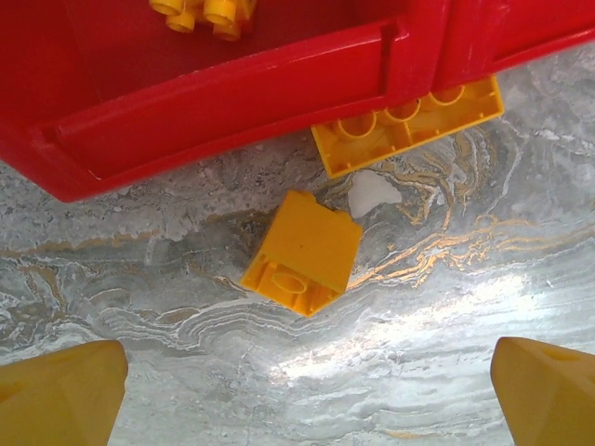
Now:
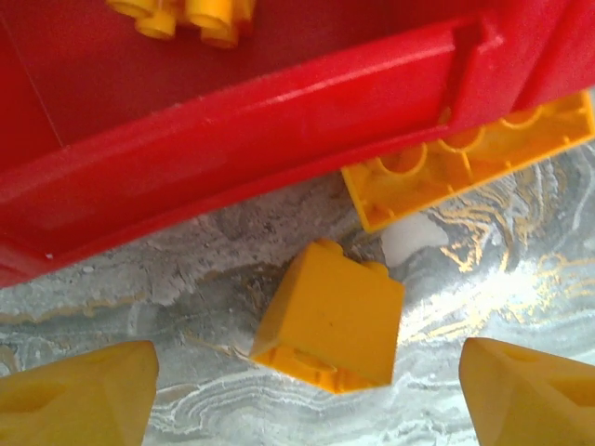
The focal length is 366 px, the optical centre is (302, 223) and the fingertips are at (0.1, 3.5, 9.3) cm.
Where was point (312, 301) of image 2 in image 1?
[287, 229]
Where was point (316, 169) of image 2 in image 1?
[290, 124]
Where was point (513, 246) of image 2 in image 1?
[454, 206]
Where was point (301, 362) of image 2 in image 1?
[280, 285]
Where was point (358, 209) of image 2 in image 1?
[323, 160]
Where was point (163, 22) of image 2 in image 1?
[186, 20]
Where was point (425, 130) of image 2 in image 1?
[367, 99]
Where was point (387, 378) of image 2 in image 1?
[343, 288]
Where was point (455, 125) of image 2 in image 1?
[388, 96]
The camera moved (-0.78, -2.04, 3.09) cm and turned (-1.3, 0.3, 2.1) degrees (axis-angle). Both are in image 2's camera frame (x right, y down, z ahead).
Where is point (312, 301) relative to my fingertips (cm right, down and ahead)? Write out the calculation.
Match in image 1: (287, 229)
Lens distortion: small
With the camera's turn undone = (287, 229) rotated by (1.3, -0.3, -2.1) degrees = (285, 221)
Parallax in y = 221 - 301 = -80 px
Pixels from centre = 221 - 223 = -2 px
Depth = (focal length * move down - pixels from centre * move ahead) / parallax = (366 * (-2.04) - (-2) * 3.09) / (-80) = (-746.64 - (-6.18)) / (-80) = -740.46 / (-80) = 9.3 cm
Right of the camera = (x - centre x) * depth / focal length = (312 - 302) * 9.3 / 366 = 0.3 cm
Down from the camera = (y - centre y) * depth / focal length = (301 - 223) * 9.3 / 366 = 2.0 cm
From the fingertips = (right, down, depth) - fingertips = (0.3, 2.0, 9.3) - (0.1, 3.5, 9.3) = (0.2, -1.5, 0.0) cm
Between the fingers? maybe
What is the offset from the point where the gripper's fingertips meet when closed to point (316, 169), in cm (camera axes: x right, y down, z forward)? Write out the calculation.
Match in image 1: (290, 124)
Lens distortion: small
With the camera's turn undone = (290, 124) rotated by (1.3, -0.3, -2.1) degrees = (284, 116)
Parallax in y = 116 - 169 = -53 px
Pixels from centre = 116 - 223 = -107 px
Depth = (focal length * move down - pixels from centre * move ahead) / parallax = (366 * (-2.04) - (-107) * 3.09) / (-53) = (-746.64 - (-330.63)) / (-53) = -416.01 / (-53) = 7.8 cm
Right of the camera = (x - centre x) * depth / focal length = (316 - 302) * 7.8 / 366 = 0.3 cm
Down from the camera = (y - centre y) * depth / focal length = (169 - 223) * 7.8 / 366 = -1.2 cm
From the fingertips = (right, down, depth) - fingertips = (0.3, -1.2, 7.8) - (0.1, 3.5, 9.3) = (0.2, -4.7, -1.5) cm
Between the fingers? no
